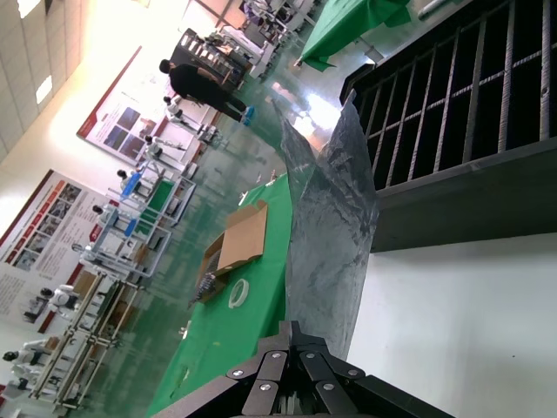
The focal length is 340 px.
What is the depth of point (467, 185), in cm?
36.8
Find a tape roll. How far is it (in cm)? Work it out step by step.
Pixel: (240, 289)
Edge pixels: (231, 309), (245, 281)
Size in the image = sqrt((245 - 231)^2 + (309 - 281)^2) = 31 px
True size: about 9.6 cm
Depth = focal length * true size / size in the image = 340 * 9.6 / 31 = 105.3 cm
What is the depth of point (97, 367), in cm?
596.3
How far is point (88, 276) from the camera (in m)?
6.131
